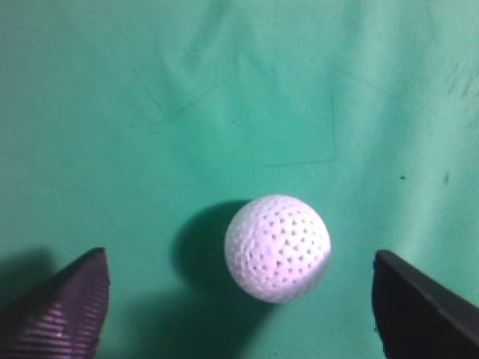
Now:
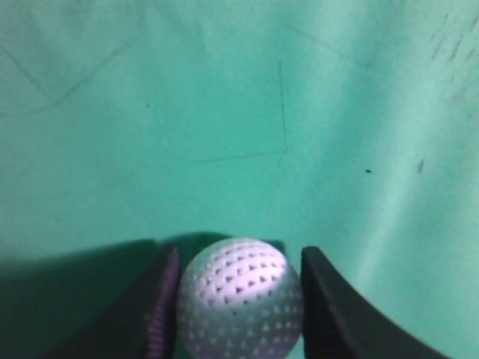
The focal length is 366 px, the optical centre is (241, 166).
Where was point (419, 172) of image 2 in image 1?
[445, 182]
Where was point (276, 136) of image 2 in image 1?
[328, 149]
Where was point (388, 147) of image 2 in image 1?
[418, 161]
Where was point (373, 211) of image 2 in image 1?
[408, 214]
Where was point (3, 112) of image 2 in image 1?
[134, 124]
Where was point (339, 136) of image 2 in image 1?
[378, 151]
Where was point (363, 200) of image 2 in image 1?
[399, 205]
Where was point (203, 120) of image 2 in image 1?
[273, 134]
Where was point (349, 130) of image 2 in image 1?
[386, 146]
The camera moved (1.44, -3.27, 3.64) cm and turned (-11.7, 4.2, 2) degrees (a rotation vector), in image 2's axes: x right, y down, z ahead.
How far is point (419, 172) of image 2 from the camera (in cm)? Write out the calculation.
Same point in image 1: (445, 182)
Lens distortion: small
With the camera's turn undone = (445, 182) rotated by (11.7, -4.2, -2) degrees = (413, 101)
Disparity in y = 101 - 172 = -71 px
Pixels from centre = 101 - 166 = -65 px
Depth = (focal length × move down - pixels from centre × move ahead) / disparity = (366 × (-3.27) - (-65) × 3.64) / (-71) = (-1196.82 - (-236.6)) / (-71) = -960.22 / (-71) = 13.5 cm
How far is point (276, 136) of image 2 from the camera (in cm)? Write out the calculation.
Same point in image 1: (328, 149)
Lens distortion: small
With the camera's turn undone = (328, 149) rotated by (11.7, -4.2, -2) degrees = (300, 70)
Disparity in y = 70 - 136 = -66 px
Pixels from centre = 70 - 166 = -96 px
Depth = (focal length × move down - pixels from centre × move ahead) / disparity = (366 × (-3.27) - (-96) × 3.64) / (-66) = (-1196.82 - (-349.44)) / (-66) = -847.38 / (-66) = 12.8 cm
